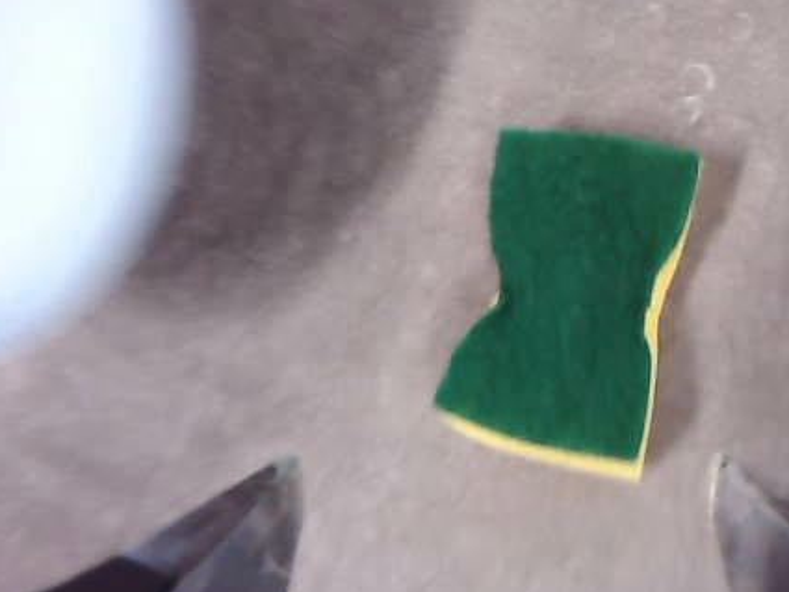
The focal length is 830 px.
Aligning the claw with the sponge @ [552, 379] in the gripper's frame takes 0.013 meters right and 0.035 meters down.
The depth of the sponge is 0.250 meters.
